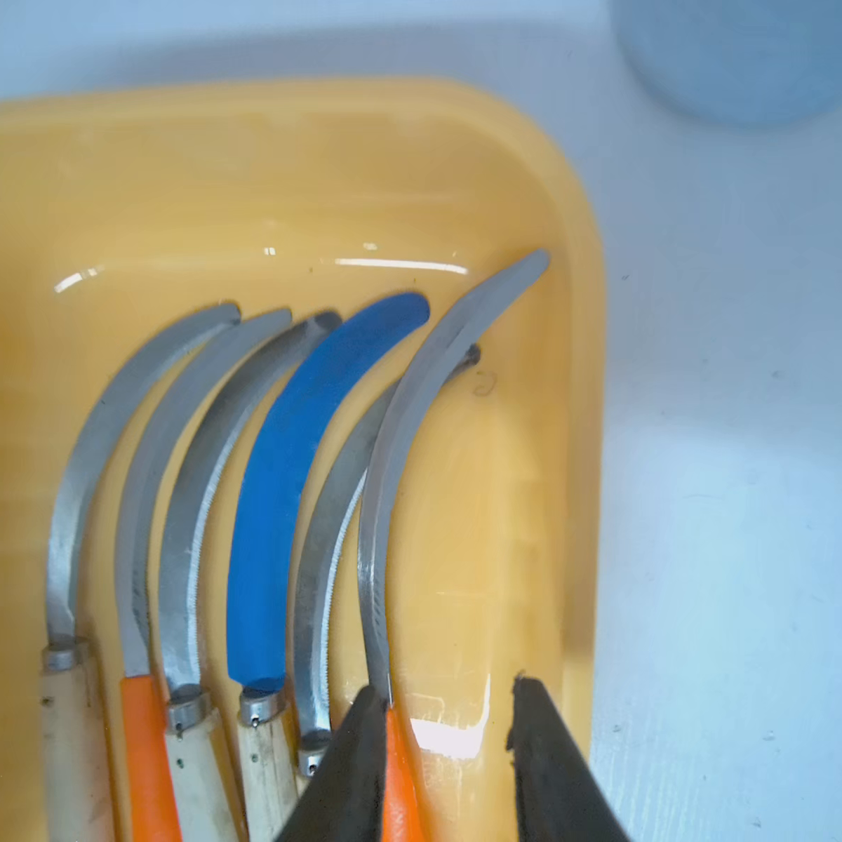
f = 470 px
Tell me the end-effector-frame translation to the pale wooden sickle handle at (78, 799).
left by 13.8 centimeters / down by 12.8 centimeters / forward by 4.9 centimeters
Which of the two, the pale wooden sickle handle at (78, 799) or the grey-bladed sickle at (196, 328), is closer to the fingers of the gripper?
the grey-bladed sickle
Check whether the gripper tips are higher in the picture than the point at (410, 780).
yes
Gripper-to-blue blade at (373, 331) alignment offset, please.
left by 1.4 centimeters / up by 4.1 centimeters
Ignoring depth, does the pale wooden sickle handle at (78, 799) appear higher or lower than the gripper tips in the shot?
lower
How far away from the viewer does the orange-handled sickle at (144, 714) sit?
roughly 19.4 centimeters
